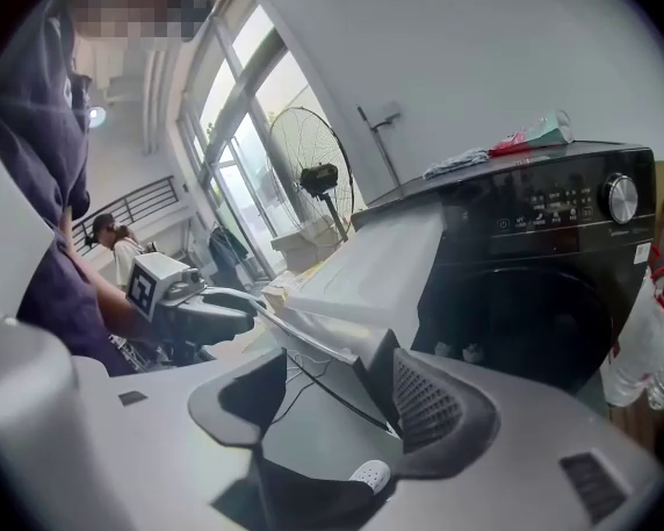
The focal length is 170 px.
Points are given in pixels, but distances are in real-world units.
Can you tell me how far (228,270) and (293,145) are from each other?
2713 millimetres

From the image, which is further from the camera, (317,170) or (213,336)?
(317,170)

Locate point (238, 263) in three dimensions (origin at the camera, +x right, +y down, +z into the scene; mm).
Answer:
(-1857, -40, 3238)

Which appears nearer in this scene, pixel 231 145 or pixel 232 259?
pixel 231 145

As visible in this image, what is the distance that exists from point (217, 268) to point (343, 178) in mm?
3287

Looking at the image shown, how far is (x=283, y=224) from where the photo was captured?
243.1cm

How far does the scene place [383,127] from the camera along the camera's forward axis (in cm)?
81.0

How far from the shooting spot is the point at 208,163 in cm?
266.7

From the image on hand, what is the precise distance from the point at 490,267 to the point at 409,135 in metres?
0.910

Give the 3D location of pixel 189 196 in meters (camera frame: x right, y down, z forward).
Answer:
(-3.498, -1.657, 3.427)

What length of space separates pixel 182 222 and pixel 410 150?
5.731 meters

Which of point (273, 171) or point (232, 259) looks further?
point (232, 259)

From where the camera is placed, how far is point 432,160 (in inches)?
30.16

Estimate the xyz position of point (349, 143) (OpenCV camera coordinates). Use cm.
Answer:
(11.1, -77.4, 96.5)

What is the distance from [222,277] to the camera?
11.211 feet

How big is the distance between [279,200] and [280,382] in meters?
2.356

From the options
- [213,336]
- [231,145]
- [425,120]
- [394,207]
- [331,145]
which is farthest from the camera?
[231,145]

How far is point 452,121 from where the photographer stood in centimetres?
60.1

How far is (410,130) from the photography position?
744 mm

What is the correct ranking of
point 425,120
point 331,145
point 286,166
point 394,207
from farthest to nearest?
point 286,166, point 331,145, point 425,120, point 394,207

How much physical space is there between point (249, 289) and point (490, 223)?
4.248 metres

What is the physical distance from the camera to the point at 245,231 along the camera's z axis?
10.303 feet

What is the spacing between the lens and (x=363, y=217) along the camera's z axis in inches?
14.56
